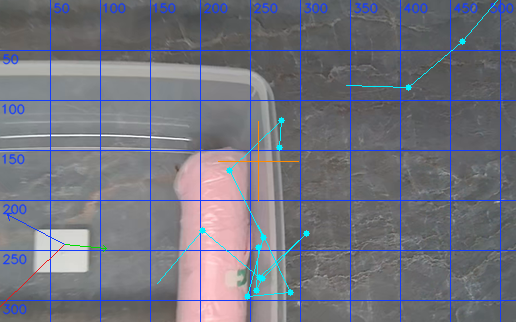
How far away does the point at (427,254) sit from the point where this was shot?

Approx. 315 millimeters.

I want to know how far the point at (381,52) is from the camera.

Approx. 346 millimeters.

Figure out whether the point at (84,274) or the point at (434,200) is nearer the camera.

The point at (84,274).

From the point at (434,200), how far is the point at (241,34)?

Approx. 198 millimeters.

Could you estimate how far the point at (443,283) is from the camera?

Approx. 312 millimeters.

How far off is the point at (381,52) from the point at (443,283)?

Approx. 179 millimeters.

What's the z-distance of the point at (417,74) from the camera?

Approx. 346 millimeters.

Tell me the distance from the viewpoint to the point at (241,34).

Approx. 331 millimeters.

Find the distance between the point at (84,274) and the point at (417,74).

Approx. 306 millimeters.

